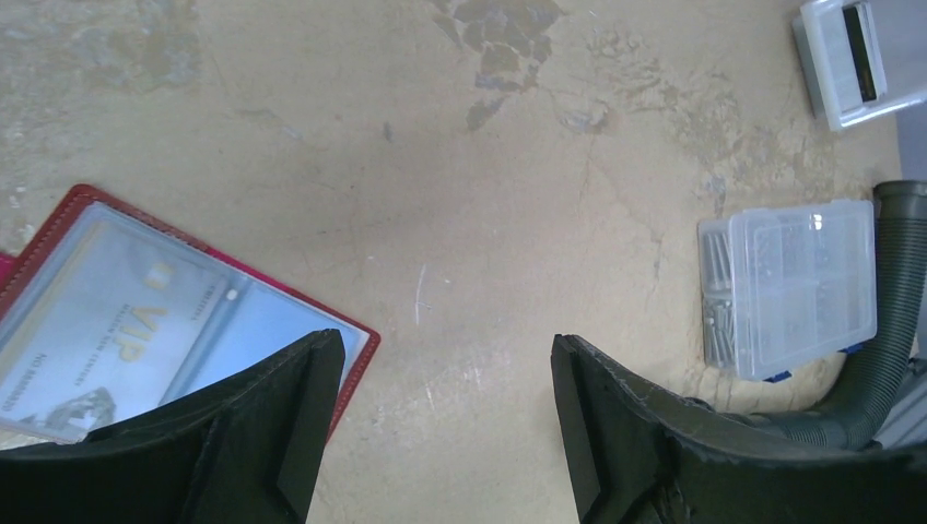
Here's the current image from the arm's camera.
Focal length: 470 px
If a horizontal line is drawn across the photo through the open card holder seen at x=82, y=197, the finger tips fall below it.
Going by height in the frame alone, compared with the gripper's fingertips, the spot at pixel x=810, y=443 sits lower.
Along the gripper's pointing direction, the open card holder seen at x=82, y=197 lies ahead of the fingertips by 81 mm.
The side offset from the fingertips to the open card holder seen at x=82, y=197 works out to 165 mm to the left.
